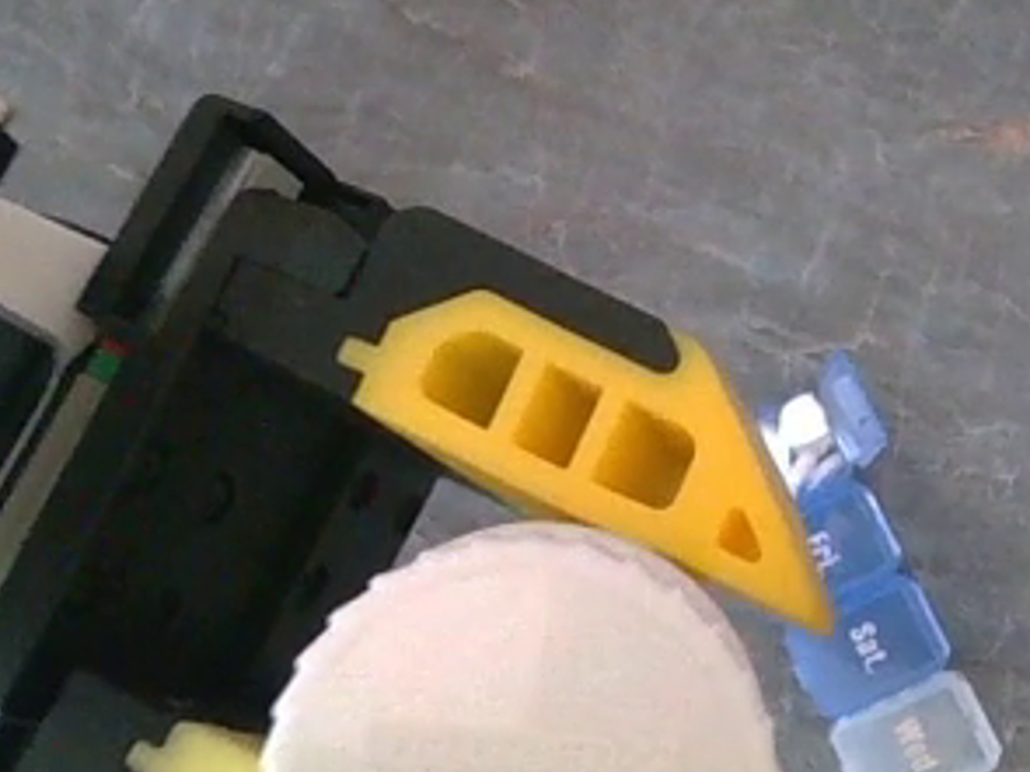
| the blue pill box near (x=885, y=641) - width | 1 inch |
| lens-to-blue pill box near (x=885, y=641) distance | 15 inches |
